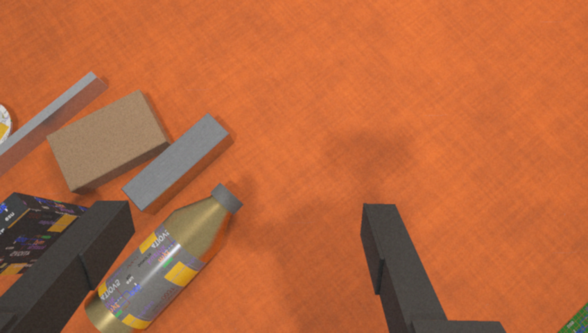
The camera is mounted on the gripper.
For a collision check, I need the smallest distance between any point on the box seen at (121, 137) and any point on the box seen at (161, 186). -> 0.010 m
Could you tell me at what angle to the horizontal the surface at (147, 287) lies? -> 20 deg
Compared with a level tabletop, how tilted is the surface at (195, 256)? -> 46 deg
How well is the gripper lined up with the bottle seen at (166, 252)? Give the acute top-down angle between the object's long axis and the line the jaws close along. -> 48 deg
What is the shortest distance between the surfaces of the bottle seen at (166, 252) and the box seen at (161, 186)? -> 0.019 m
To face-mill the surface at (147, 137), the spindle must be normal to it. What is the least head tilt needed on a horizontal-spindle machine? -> 90 deg
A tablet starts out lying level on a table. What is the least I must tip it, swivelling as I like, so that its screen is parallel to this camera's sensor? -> 13 deg
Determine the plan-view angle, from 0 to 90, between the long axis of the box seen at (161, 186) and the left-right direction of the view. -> 45 deg
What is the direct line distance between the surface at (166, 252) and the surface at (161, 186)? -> 0.064 m
